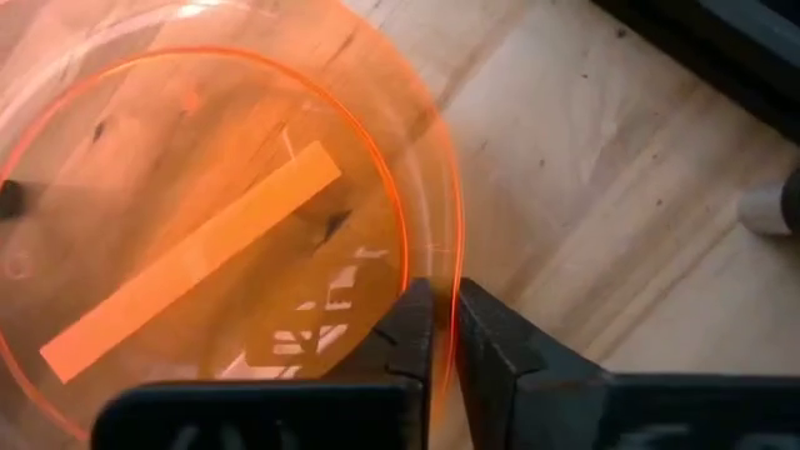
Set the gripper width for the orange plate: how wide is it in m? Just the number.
0.014
